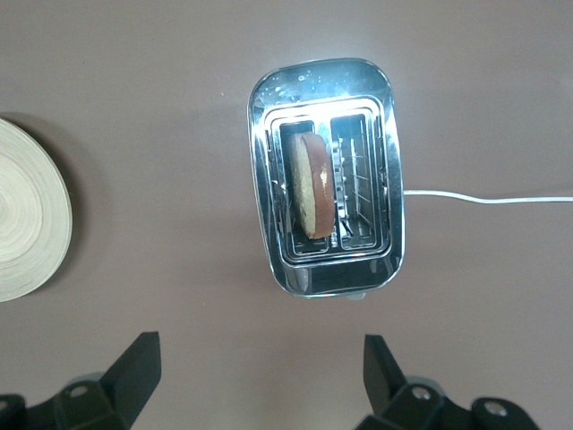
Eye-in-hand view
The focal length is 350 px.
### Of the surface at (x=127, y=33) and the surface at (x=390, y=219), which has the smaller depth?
The surface at (x=390, y=219).

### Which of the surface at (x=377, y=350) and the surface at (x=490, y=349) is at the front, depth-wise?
The surface at (x=377, y=350).

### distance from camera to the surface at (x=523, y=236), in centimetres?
~55.5 centimeters.

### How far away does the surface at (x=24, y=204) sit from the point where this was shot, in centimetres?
~55.0 centimeters.

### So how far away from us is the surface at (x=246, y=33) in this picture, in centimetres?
~51.1 centimeters.

